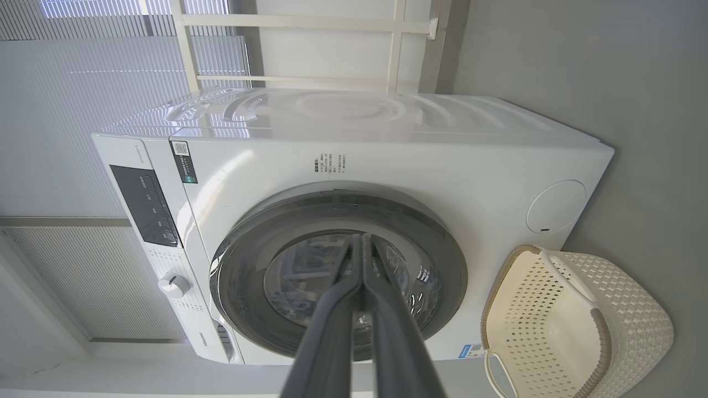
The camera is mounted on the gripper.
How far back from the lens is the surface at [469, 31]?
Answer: ~87.2 centimetres
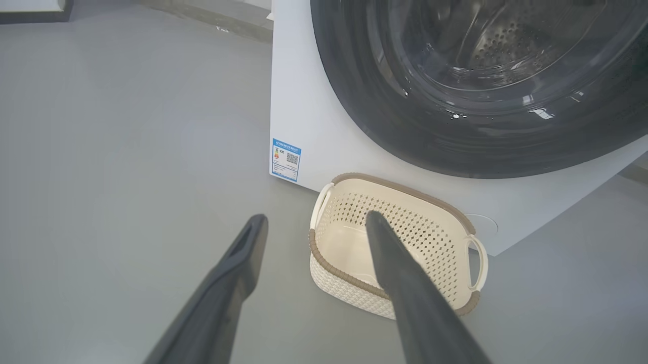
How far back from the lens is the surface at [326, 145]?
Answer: ~48.5 centimetres
